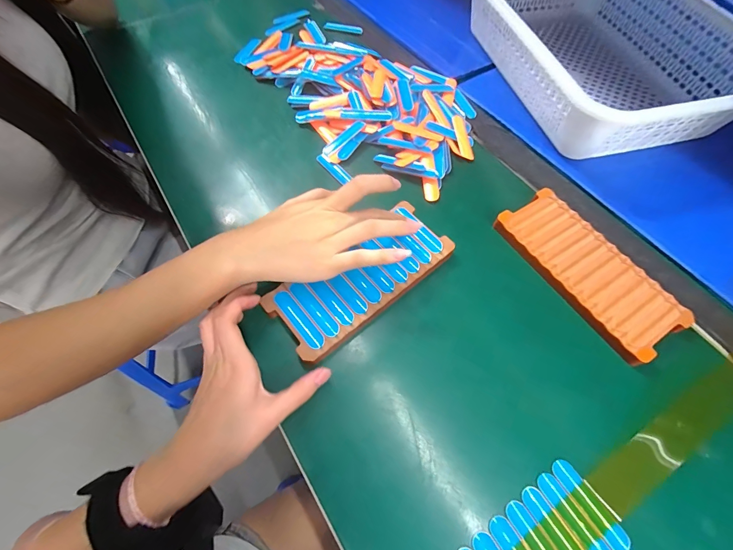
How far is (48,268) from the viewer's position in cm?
40.1

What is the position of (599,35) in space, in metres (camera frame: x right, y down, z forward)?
(0.357, -0.366, 0.514)

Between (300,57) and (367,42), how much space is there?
111 mm

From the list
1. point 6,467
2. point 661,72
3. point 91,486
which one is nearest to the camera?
point 91,486

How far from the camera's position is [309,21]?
0.511m

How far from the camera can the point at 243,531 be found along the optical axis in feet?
1.329

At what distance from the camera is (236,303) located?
257 millimetres

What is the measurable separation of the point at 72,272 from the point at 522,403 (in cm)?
53.0

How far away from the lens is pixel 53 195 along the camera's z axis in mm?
378

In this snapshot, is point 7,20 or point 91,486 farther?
point 7,20

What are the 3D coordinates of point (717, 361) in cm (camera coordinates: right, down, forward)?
(28.9, 7.2, 27.6)

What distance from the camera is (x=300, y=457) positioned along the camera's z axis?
0.825 ft

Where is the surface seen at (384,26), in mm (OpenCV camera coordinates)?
(29, -387, 523)

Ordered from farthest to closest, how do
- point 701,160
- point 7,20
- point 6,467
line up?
1. point 6,467
2. point 701,160
3. point 7,20

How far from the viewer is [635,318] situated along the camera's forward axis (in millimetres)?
294

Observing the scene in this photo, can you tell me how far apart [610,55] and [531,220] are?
362 mm

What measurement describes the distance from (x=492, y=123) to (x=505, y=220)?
0.530 ft

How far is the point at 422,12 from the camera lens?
0.537m

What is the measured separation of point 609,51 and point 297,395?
2.090 ft

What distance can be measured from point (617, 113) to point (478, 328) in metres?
0.258

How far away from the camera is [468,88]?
45.5 cm

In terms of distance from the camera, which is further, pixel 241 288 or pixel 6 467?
pixel 6 467
